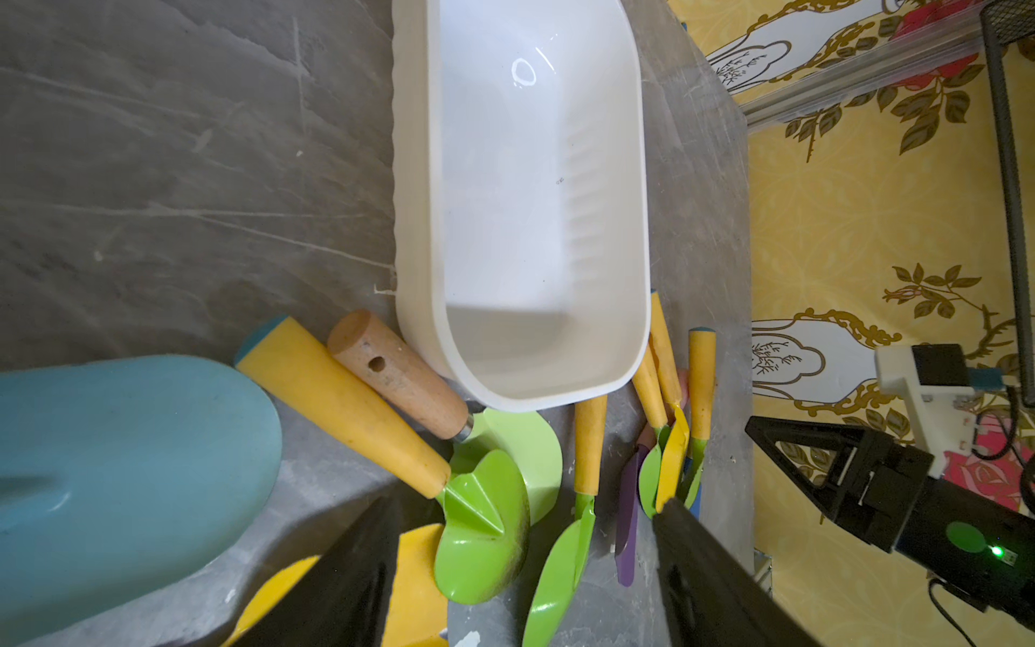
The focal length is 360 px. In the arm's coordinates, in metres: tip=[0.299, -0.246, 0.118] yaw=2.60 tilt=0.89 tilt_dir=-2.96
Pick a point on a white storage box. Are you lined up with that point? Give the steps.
White storage box: at (523, 295)
Where the gripper would land if lowered vertically: (386, 449)
Offset right in the picture ≈ 0.104 m
Offset up in the picture ≈ 0.074 m
Picture right, in the arm's axes = (cos(yaw), sin(yaw)) = (cos(2.60), sin(2.60)) = (-0.857, 0.516)
Picture up, in the arm's axes = (-sin(yaw), cos(yaw)) = (-0.516, -0.857)
Move = offset right × picture right + offset up × picture up = 0.104 × (-0.857, 0.516) + 0.074 × (-0.516, -0.857) = (-0.127, -0.010) m
Target = tip + move = (0.299, -0.246) + (-0.127, -0.010) = (0.172, -0.256) m
Length of the move = √((-0.127)² + (-0.010)²) = 0.127 m
Lined up (within 0.02 m)? 0.127 ≥ 0.02, so no
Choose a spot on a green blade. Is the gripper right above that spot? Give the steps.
Green blade: at (483, 544)
Where the gripper would land if lowered vertically: (386, 449)
Offset right in the picture ≈ 0.053 m
Offset up in the picture ≈ -0.056 m
Picture right, in the arm's axes = (cos(yaw), sin(yaw)) = (cos(2.60), sin(2.60)) = (-0.857, 0.516)
Picture up, in the arm's axes = (-sin(yaw), cos(yaw)) = (-0.516, -0.857)
Move = offset right × picture right + offset up × picture up = 0.053 × (-0.857, 0.516) + (-0.056) × (-0.516, -0.857) = (-0.017, 0.075) m
Target = tip + move = (0.299, -0.246) + (-0.017, 0.075) = (0.282, -0.171) m
Length of the move = √((-0.017)² + 0.075²) = 0.077 m
Lined up (within 0.02 m)? 0.077 ≥ 0.02, so no
